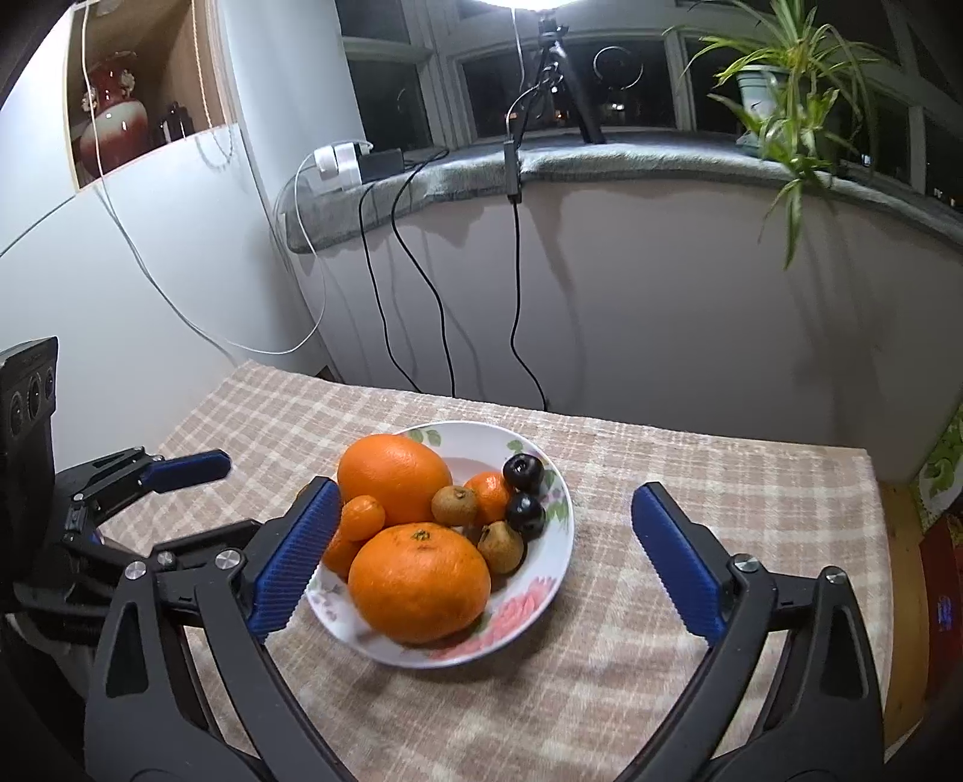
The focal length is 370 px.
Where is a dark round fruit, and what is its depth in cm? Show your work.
Location: (523, 471)
Edge pixels: (504, 465), (542, 479)
Size in the image = sqrt((542 - 504)^2 + (479 - 465)^2) = 40 px
Actual size: about 2.4 cm
Depth = focal length * actual size / size in the image = 370 * 2.4 / 40 = 22.2 cm
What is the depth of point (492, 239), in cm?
42.2
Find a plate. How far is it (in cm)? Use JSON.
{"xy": [469, 446], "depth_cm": 27.0}
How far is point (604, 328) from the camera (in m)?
0.437
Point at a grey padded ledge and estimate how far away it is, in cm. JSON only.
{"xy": [473, 172], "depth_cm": 36.9}
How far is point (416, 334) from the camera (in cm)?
57.6
